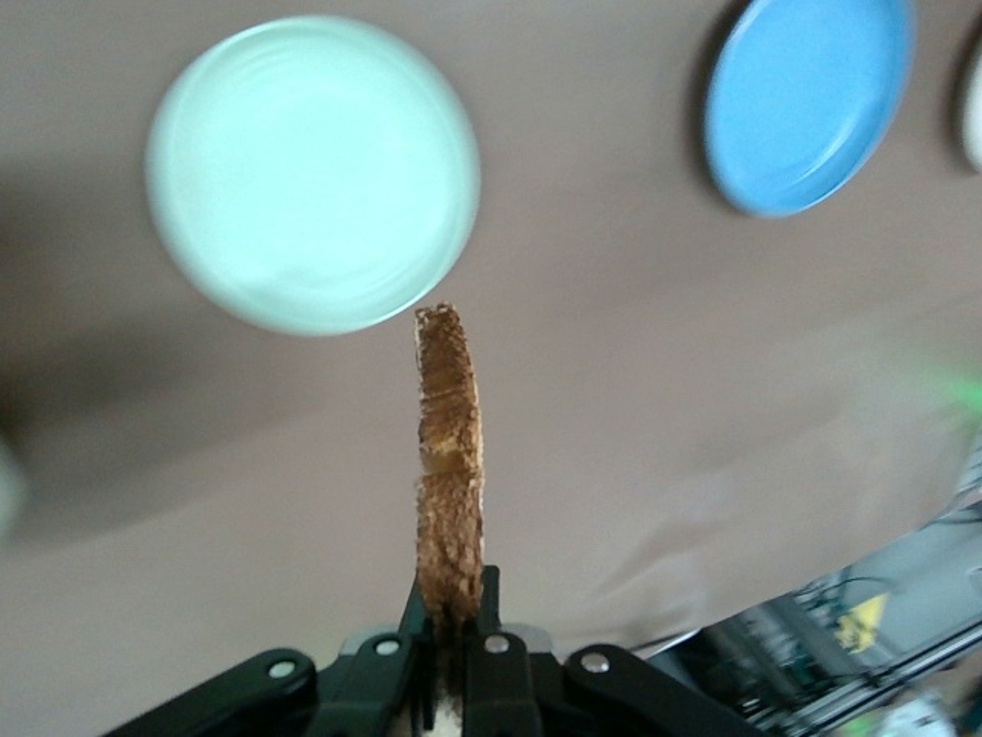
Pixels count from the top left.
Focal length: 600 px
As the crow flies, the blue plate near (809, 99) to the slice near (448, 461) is 21 inches.
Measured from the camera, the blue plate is 20 inches away.
